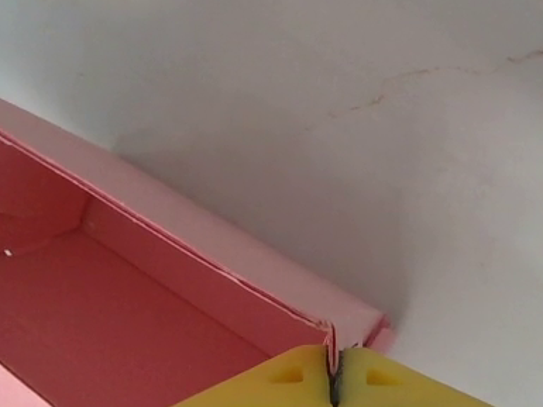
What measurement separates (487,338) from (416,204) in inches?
2.18

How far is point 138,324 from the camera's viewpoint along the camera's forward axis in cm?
21.0

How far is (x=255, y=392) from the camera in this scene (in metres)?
0.08

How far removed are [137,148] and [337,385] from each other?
199mm

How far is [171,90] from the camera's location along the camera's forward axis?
251mm

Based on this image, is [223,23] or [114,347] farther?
[223,23]

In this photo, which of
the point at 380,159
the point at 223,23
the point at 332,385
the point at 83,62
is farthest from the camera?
the point at 83,62

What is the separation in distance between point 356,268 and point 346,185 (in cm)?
3.3

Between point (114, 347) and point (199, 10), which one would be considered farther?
point (199, 10)

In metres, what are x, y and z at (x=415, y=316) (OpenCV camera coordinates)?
(0.055, 0.043, 0.208)

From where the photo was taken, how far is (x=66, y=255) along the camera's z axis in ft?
0.77

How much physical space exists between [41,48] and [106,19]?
0.129 feet

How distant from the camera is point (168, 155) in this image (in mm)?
251

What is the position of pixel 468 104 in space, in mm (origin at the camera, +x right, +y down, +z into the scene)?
(74, -37, 201)

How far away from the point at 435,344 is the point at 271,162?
0.10m

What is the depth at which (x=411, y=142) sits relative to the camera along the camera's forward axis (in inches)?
8.23

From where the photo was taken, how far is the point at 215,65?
0.796 feet

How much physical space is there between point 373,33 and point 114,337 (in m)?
0.15

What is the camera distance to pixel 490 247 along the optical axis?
0.647 feet

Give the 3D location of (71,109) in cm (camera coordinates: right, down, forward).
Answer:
(-9.5, -4.5, 27.2)

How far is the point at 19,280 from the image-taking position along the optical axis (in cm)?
21.1

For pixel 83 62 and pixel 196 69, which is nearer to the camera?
pixel 196 69

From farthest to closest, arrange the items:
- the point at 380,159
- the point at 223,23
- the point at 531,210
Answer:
the point at 223,23, the point at 380,159, the point at 531,210
